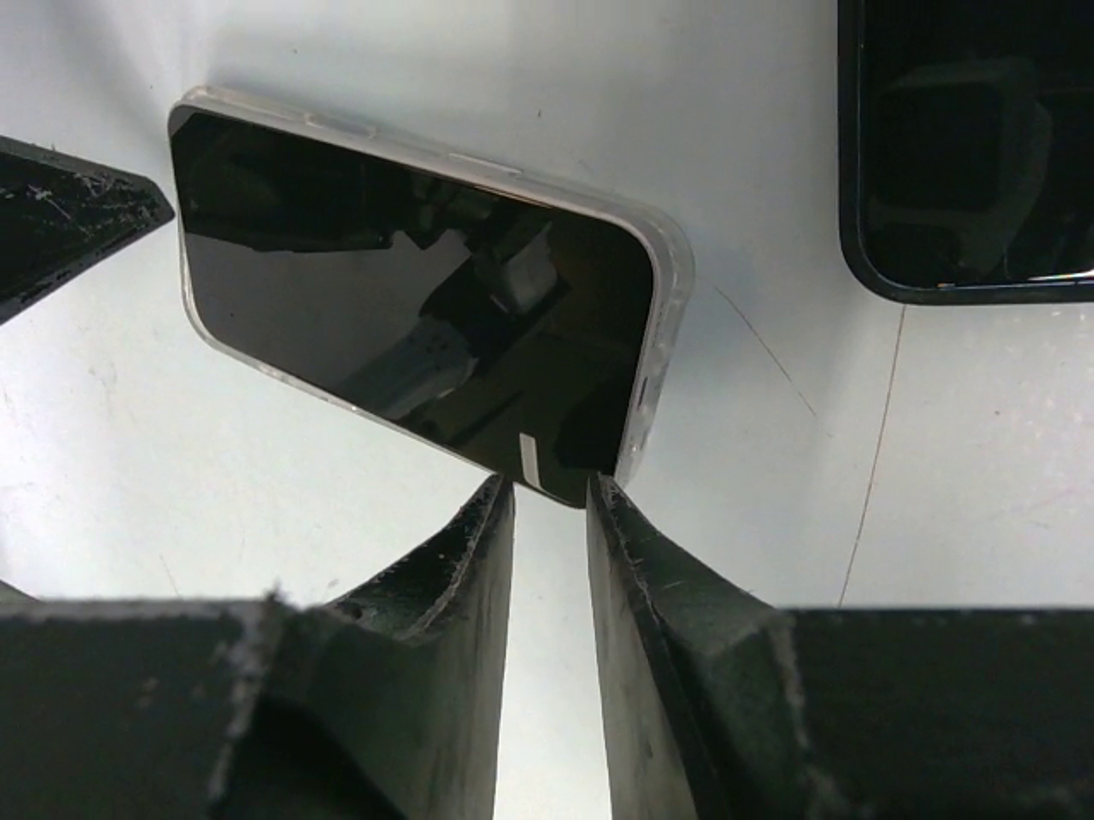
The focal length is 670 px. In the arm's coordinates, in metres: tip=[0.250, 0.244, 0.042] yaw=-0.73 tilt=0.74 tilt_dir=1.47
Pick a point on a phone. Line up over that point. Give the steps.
Phone: pixel (419, 299)
Going straight down, the gripper lands at: (574, 448)
Gap right in the picture ≈ -0.043 m
Gap up in the picture ≈ 0.034 m
Picture right, in the arm's axes = (cos(yaw), sin(yaw)) = (cos(-0.73), sin(-0.73)) = (0.745, -0.667)
Picture up, in the arm's axes = (-sin(yaw), cos(yaw)) = (0.667, 0.745)
Move = gap right × picture right + gap up × picture up = -0.043 × (0.745, -0.667) + 0.034 × (0.667, 0.745) = (-0.009, 0.054) m
New position = tip + move = (0.250, 0.244) + (-0.009, 0.054) = (0.241, 0.298) m
Length of the move = √((-0.009)² + 0.054²) = 0.055 m
Lined up to begin with (within 0.02 m)? 0.055 ≥ 0.02, so no
